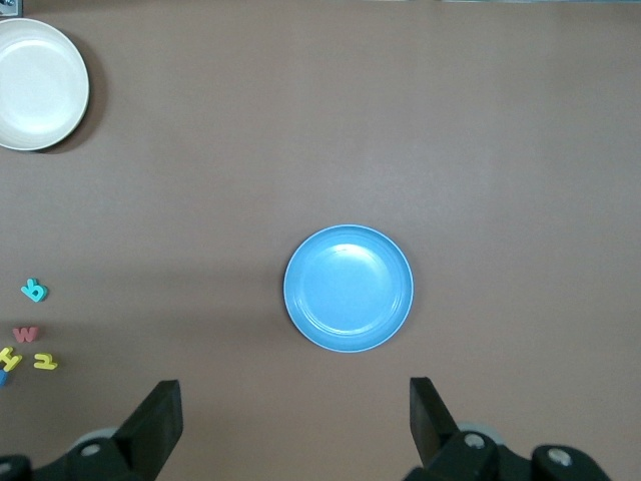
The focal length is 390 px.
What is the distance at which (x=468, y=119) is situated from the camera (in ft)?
1.970

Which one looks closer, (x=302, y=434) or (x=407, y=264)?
(x=407, y=264)

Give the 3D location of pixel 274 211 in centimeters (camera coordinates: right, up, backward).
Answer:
(-7.5, 4.8, -61.2)

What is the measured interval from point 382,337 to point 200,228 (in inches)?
13.04

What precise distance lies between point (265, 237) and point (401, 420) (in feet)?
1.201

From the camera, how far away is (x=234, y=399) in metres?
0.628

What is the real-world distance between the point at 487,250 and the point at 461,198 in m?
0.091

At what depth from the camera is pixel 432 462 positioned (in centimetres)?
9.2

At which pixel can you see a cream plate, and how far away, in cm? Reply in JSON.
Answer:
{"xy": [40, 84], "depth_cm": 60.7}

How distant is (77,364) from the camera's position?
63.0 centimetres

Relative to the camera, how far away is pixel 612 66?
1.939 ft

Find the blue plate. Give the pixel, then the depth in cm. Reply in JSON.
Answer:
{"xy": [348, 289], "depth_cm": 60.9}

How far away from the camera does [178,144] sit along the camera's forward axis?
611 mm

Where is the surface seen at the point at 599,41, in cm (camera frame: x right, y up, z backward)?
(42.5, 30.8, -59.0)

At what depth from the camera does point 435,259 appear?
0.611 meters

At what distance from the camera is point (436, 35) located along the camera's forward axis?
59.5 centimetres

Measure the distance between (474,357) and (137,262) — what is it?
1.839 ft
